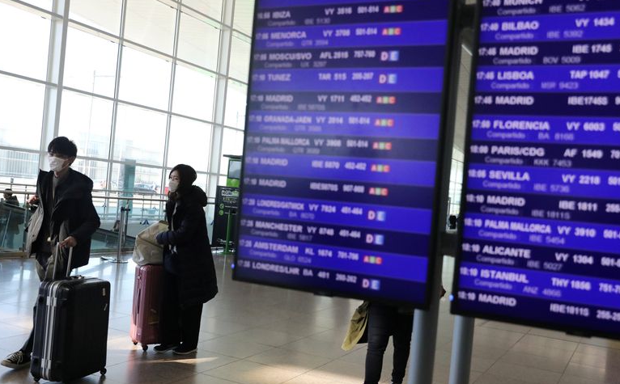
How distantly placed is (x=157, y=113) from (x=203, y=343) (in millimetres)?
12638

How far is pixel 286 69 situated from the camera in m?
2.10

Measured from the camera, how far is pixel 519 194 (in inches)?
68.6

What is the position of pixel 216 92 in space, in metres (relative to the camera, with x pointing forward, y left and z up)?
(20.08, 3.18, 3.39)

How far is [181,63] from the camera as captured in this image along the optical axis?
18.4m

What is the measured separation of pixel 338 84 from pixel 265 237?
596mm

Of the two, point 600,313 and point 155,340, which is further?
point 155,340

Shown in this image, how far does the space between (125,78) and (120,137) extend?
5.57ft

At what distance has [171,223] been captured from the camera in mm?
5884

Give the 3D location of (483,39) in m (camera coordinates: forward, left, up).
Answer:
(1.82, -0.54, 0.47)

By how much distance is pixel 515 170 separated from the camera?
175 cm

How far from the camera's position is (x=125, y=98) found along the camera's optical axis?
16.5 meters

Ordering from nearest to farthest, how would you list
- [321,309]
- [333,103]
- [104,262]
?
[333,103]
[321,309]
[104,262]

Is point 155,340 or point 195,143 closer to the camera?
point 155,340

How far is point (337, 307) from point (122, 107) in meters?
10.3

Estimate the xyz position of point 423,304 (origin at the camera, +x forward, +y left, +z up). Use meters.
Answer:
(1.86, -0.36, -0.36)

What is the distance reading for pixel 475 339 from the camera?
24.4ft

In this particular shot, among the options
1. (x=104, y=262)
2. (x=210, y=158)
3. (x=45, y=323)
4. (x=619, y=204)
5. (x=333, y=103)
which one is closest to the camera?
(x=619, y=204)

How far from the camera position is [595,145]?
1679 mm

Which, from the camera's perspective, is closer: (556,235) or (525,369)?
(556,235)

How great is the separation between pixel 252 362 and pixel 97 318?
1.55m

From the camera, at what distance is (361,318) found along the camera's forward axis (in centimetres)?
504

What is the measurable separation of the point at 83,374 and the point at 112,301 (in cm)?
316
